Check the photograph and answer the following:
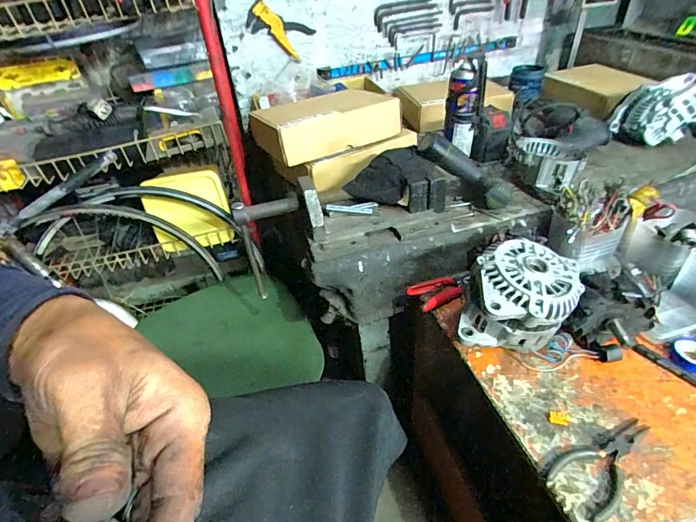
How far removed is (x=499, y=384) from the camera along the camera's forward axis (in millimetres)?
559

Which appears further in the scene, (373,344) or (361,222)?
(373,344)

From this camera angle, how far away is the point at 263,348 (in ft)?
2.95

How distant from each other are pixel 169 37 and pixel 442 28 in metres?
0.78

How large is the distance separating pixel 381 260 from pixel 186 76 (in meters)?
0.70

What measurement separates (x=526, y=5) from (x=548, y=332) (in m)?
1.16

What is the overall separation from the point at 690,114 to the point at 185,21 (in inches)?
47.96

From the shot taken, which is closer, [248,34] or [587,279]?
[587,279]

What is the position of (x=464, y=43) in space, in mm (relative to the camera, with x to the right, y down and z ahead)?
(368, -685, 1258)

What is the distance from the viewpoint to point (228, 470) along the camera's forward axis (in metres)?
0.36

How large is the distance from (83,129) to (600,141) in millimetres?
1194

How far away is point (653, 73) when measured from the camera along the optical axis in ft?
3.72

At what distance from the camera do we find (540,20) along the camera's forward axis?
1264 millimetres

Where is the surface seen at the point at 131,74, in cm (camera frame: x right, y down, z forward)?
(-53.4, -45.9, 98.5)

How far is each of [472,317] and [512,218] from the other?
27.6 centimetres

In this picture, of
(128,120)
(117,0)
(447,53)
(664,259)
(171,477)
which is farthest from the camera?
(447,53)

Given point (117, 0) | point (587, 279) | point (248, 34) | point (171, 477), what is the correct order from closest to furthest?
1. point (171, 477)
2. point (587, 279)
3. point (117, 0)
4. point (248, 34)

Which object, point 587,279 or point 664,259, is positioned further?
point 664,259

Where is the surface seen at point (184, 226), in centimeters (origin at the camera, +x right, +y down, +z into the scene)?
(-43.6, -9.1, 106.5)

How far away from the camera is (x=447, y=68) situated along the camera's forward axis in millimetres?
1305

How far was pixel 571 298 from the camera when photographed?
0.53 meters

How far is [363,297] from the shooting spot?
723 millimetres

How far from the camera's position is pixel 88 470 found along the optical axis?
162 millimetres
